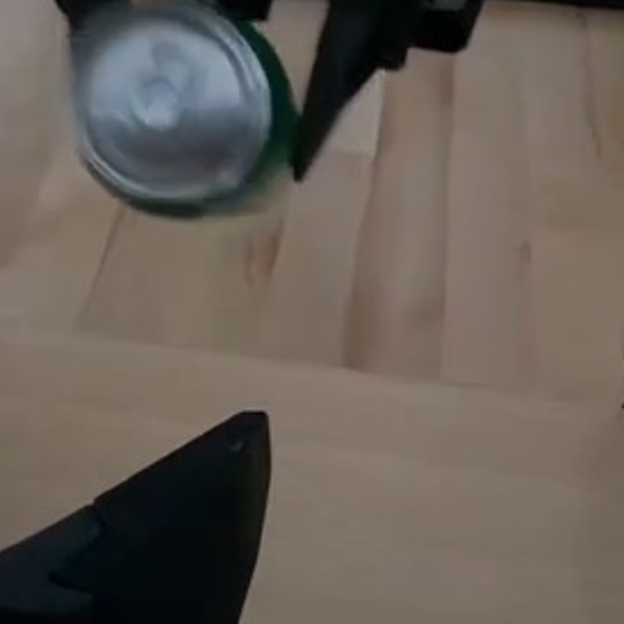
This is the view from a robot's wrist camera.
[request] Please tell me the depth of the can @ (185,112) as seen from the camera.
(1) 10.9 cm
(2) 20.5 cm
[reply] (2)
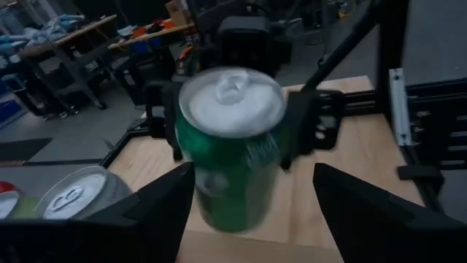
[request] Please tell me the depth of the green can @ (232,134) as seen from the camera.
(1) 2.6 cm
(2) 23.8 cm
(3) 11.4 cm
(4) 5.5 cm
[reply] (3)
